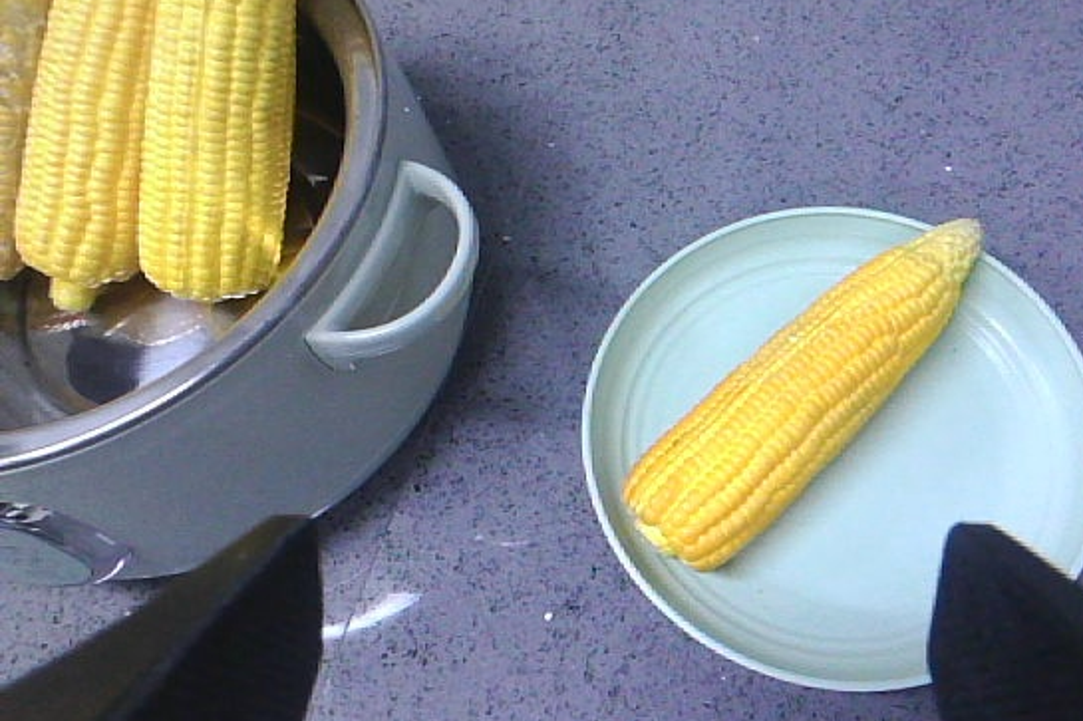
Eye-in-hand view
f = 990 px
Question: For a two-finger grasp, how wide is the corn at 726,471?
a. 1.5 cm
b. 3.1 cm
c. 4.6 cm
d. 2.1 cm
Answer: c. 4.6 cm

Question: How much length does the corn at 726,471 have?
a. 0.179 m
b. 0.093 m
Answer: a. 0.179 m

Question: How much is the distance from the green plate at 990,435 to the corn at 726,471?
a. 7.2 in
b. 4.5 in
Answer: b. 4.5 in

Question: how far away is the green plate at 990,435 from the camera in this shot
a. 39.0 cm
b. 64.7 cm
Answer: a. 39.0 cm

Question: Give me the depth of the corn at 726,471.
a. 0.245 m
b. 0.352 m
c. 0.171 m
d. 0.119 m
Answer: b. 0.352 m

